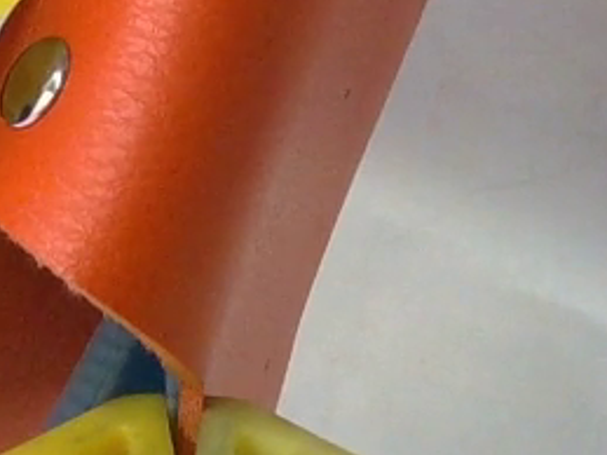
Prompt: Which is closest to the camera between the point at (542, 449) and the orange-red card holder located at (179, 191)?
A: the point at (542, 449) B: the orange-red card holder located at (179, 191)
Response: B

Prompt: The point at (369, 268) further away than the point at (153, 402)?
A: No B: Yes
Response: B

Prompt: What is the depth value of the point at (134, 170)?
A: 8 cm B: 4 cm
Response: A

Prompt: what's the gap in depth from the point at (151, 127) to the point at (603, 399)
A: 6 cm B: 11 cm C: 20 cm
Response: C

Prompt: what's the real distance the point at (151, 127) to the point at (369, 268)
A: 30 cm B: 14 cm
Response: A

Prompt: Is the gap between the camera and the point at (516, 343) smaller than 10 cm?
A: No B: Yes
Response: A

Prompt: Distance, the orange-red card holder located at (179, 191) to the point at (603, 399)?
A: 22 cm B: 12 cm
Response: A

